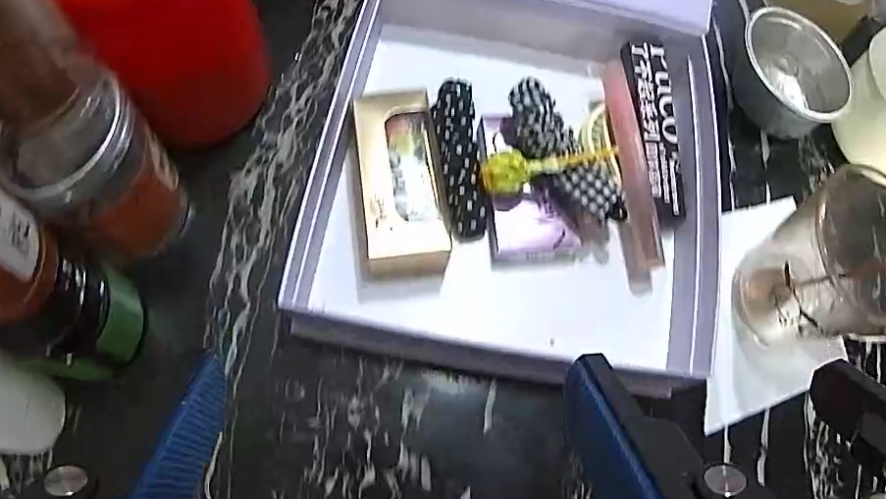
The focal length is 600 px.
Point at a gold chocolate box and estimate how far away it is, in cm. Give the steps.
Position in the image: (402, 185)
Opposite edges: (356, 190), (434, 179)
Apparent span = sqrt((434 - 356)**2 + (190 - 179)**2) = 79 px
Real span ~ 4.2 cm
Depth = focal length * real span / apparent span = 600 * 4.2 / 79 = 31.9 cm
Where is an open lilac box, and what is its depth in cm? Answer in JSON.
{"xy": [316, 224], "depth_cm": 33.1}
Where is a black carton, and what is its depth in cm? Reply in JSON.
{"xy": [654, 126], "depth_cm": 34.3}
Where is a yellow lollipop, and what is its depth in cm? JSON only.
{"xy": [505, 170], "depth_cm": 32.1}
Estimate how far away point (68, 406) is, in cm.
31.4
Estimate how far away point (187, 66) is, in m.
0.31
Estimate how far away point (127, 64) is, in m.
0.29
